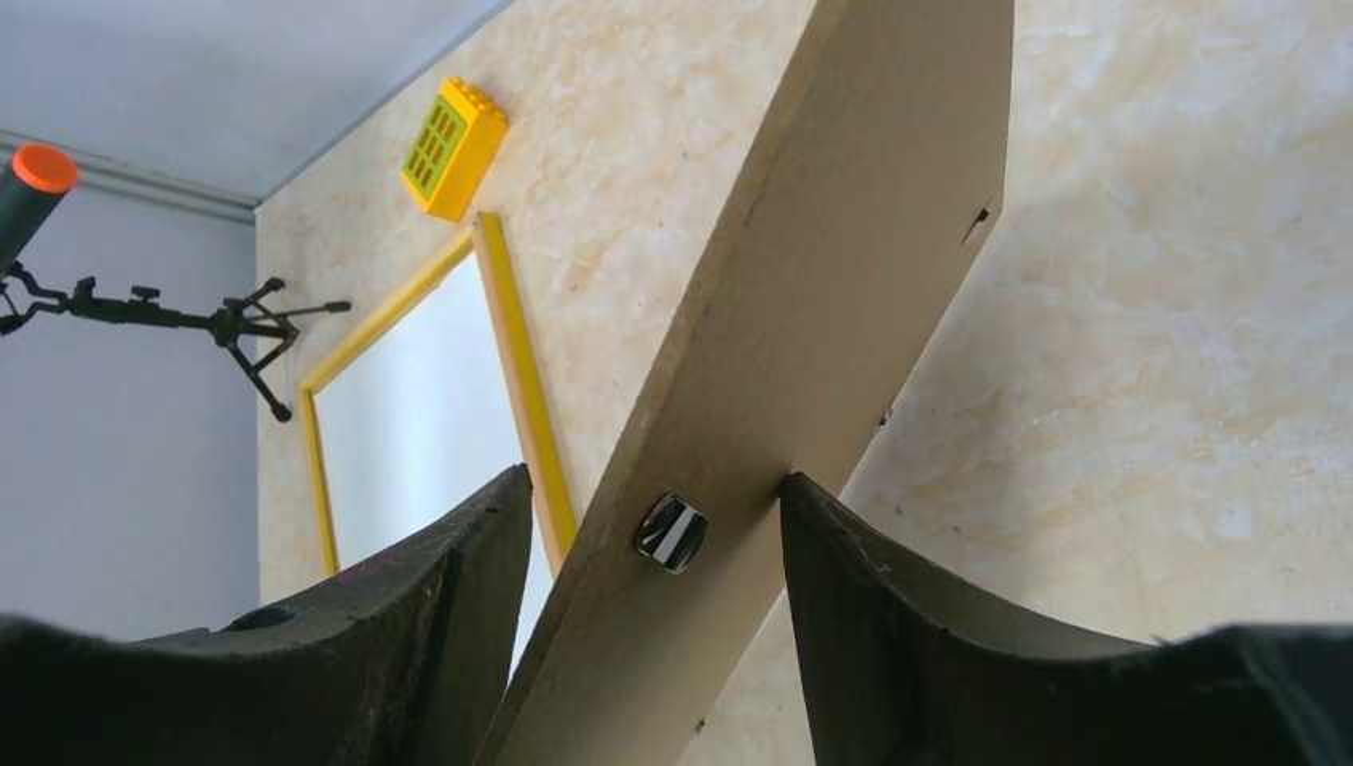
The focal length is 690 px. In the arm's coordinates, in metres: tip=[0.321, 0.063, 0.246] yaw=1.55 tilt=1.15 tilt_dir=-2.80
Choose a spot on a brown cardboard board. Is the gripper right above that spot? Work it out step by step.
Brown cardboard board: pixel (867, 160)
Spot straight below the gripper: (961, 489)
Error right in the picture: about 0.052 m (measured in the arm's xy plane; from this camera angle, the point appears left of the landing spot)
Error up in the picture: about 0.055 m
Picture right, in the arm's axes = (cos(yaw), sin(yaw)) = (cos(1.55), sin(1.55)) = (0.021, 1.000)
Picture up, in the arm's axes = (-sin(yaw), cos(yaw)) = (-1.000, 0.021)
Move = error right * picture right + error up * picture up = 0.052 * (0.021, 1.000) + 0.055 * (-1.000, 0.021) = (-0.054, 0.053) m
New position = tip + move = (0.321, 0.063) + (-0.054, 0.053) = (0.267, 0.116) m
Length of the move = sqrt((-0.054)^2 + 0.053^2) = 0.076 m
Lined up (within 0.02 m)? 0.076 >= 0.02, so no
